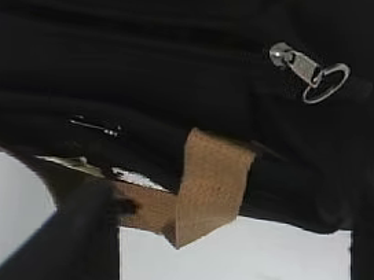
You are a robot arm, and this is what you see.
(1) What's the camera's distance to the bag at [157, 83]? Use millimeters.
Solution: 257 mm
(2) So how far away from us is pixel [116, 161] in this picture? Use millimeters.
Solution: 296 mm
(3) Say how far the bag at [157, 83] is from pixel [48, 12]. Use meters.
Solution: 0.05 m
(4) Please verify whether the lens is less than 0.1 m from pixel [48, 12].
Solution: nope
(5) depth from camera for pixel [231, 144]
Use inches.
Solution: 10 in
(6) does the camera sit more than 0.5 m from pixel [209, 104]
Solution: nope
